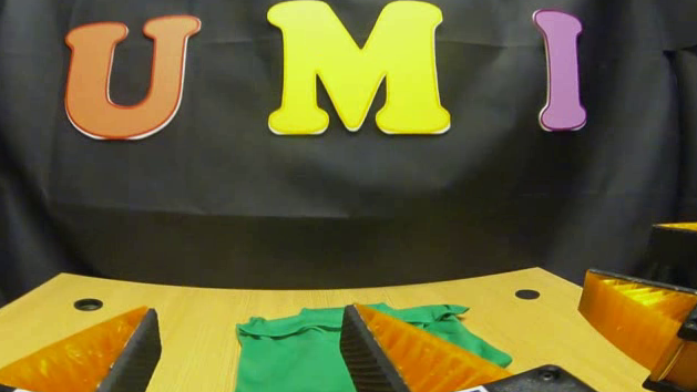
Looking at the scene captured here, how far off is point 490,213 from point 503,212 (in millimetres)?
36

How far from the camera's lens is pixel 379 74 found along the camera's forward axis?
0.65 meters

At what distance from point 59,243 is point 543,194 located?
1100mm

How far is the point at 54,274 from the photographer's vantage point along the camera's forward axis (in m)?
0.58

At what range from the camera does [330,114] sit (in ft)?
2.14

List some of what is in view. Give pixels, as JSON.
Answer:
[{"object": "green shirt", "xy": [297, 359]}]

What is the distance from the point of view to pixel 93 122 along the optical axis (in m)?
0.57

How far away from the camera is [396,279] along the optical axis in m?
0.71

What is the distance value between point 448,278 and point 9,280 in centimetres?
101.5

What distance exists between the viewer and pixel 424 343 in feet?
0.37

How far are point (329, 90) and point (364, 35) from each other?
0.15m

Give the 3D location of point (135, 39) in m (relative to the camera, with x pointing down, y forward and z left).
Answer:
(-0.375, 0.573, 0.427)

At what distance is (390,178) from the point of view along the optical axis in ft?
2.23

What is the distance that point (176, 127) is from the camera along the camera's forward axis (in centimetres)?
60.4

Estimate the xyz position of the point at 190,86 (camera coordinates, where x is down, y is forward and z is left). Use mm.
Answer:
(-241, 603, 299)
